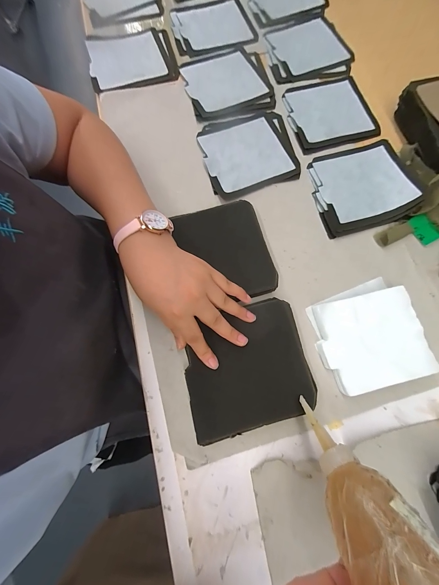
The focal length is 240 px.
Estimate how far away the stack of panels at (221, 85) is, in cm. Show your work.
Opposite edges: (188, 96), (267, 75)
Actual span ≈ 13.6 cm
Span in pixels = √((267 − 188)² + (96 − 75)²) = 82 px
Depth = focal length × actual span ÷ span in pixels = 240 × 13.6 ÷ 82 = 39.8 cm
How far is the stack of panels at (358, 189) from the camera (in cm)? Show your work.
Opposite edges: (316, 207), (418, 179)
Actual span ≈ 15.2 cm
Span in pixels = √((418 − 316)² + (207 − 179)²) = 106 px
Depth = focal length × actual span ÷ span in pixels = 240 × 15.2 ÷ 106 = 34.4 cm
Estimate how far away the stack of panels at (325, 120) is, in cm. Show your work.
Opposite edges: (288, 122), (366, 103)
Actual span ≈ 13.1 cm
Span in pixels = √((366 − 288)² + (122 − 103)²) = 80 px
Depth = focal length × actual span ÷ span in pixels = 240 × 13.1 ÷ 80 = 39.3 cm
